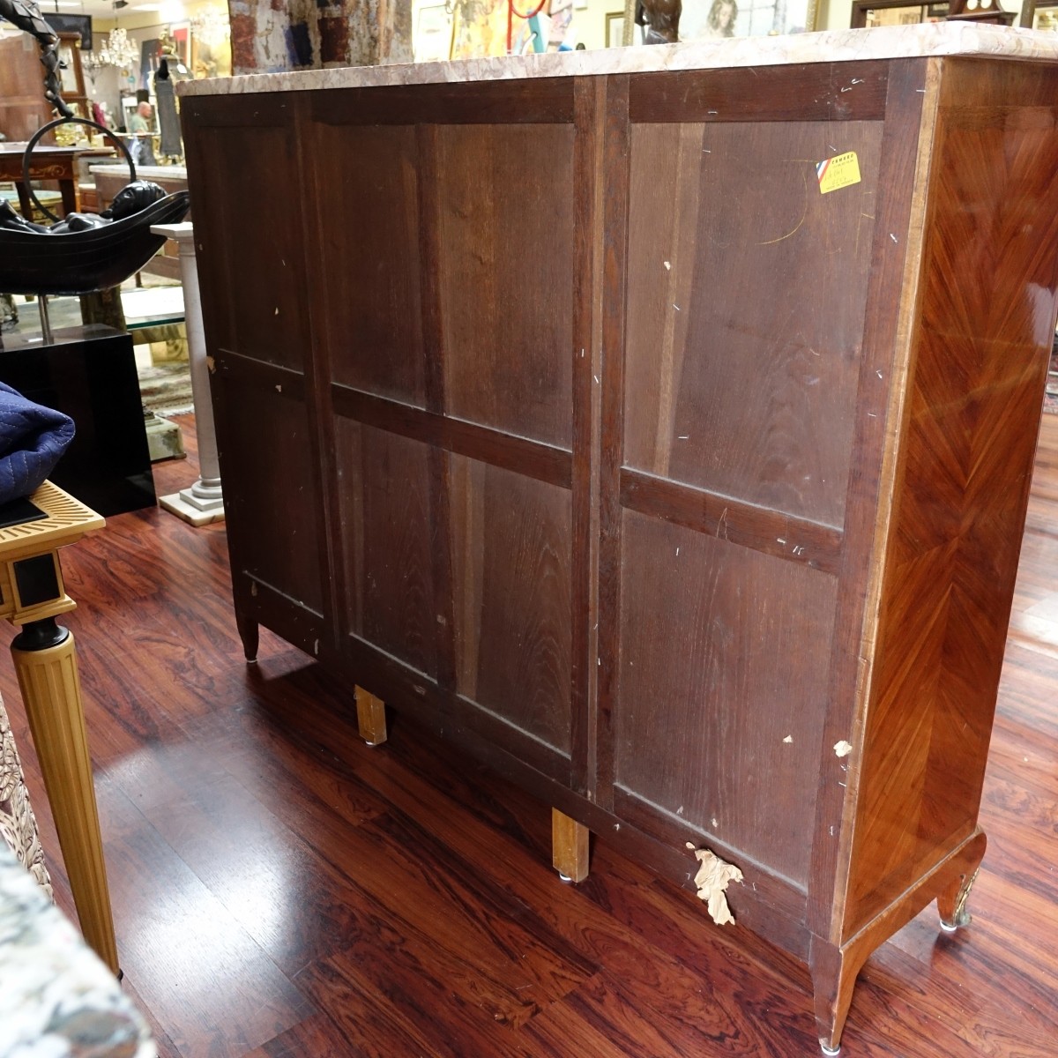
Question: Need the farther of the vertical wood stile near column 872, row 465 and the wood chip debris from the camera.
Answer: the wood chip debris

Question: What's the depth of the antique furniture leg near column 68, row 772 in this frame?
Answer: approx. 7.3 ft

Question: What is the depth value of pixel column 281, row 241?
Answer: approx. 8.9 ft

Question: Range to pixel column 853, row 43?
Answer: approx. 6.2 ft

Question: Guess how far pixel column 698, row 691 is from the lens.
Answer: approx. 7.5 ft

Question: Compute the depth of pixel column 771, row 93 in camera coordinates.
Answer: approx. 6.5 ft

